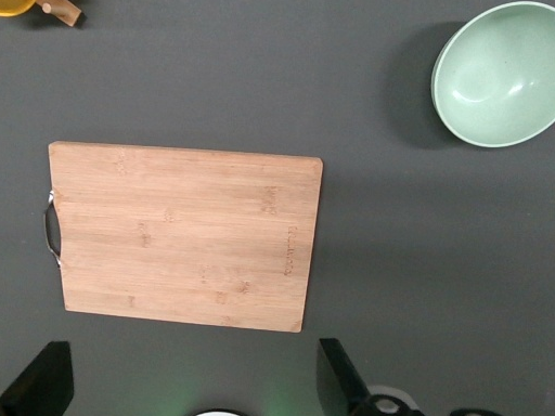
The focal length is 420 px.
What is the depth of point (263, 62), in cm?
46.5
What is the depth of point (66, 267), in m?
0.566
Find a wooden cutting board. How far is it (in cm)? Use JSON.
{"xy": [186, 235], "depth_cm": 53.1}
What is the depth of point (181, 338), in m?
0.595
